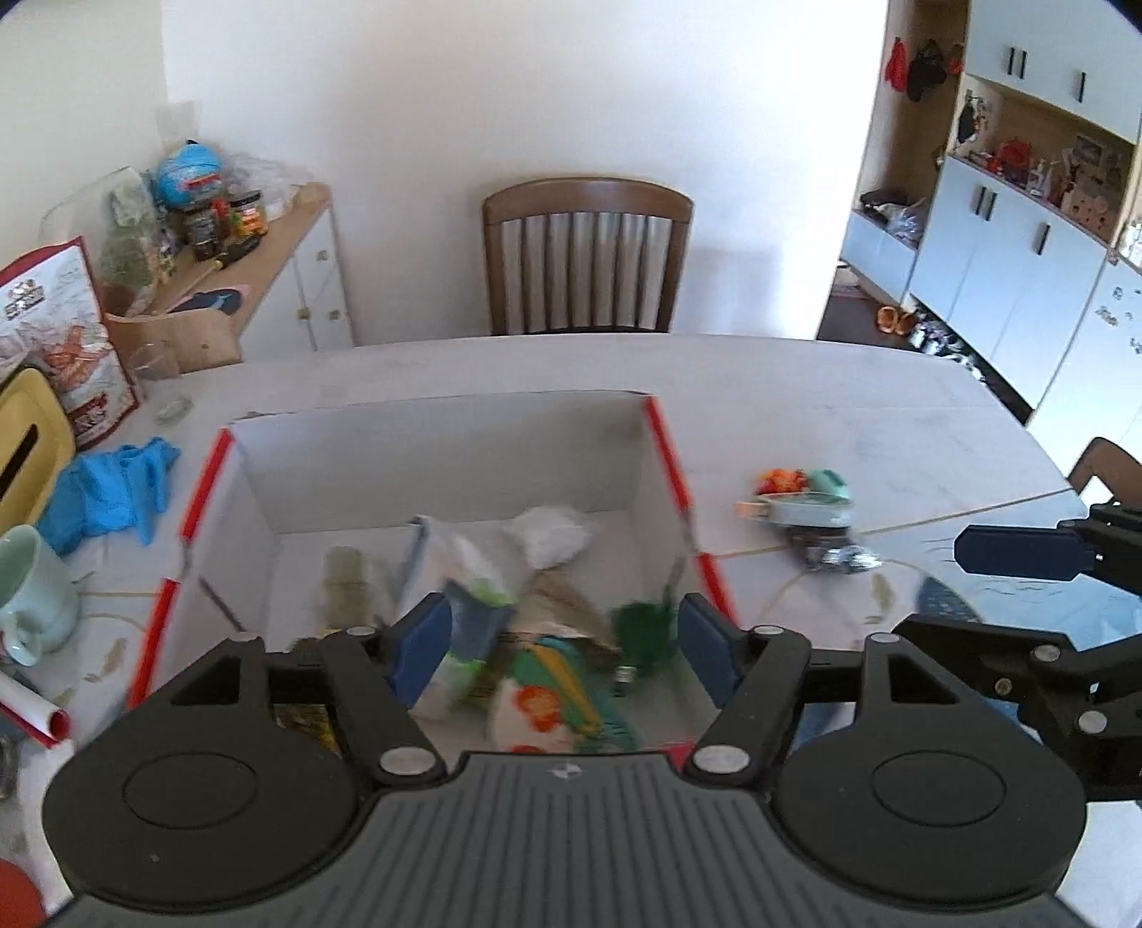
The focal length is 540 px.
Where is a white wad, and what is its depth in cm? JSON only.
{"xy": [550, 536], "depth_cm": 35.5}
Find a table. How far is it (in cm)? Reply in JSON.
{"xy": [786, 379], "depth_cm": 54.7}
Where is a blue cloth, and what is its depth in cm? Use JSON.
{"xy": [115, 493], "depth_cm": 34.6}
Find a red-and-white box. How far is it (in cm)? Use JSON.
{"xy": [443, 465], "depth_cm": 35.0}
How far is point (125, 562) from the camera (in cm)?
33.7
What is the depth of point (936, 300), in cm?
208.5
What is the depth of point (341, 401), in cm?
49.1
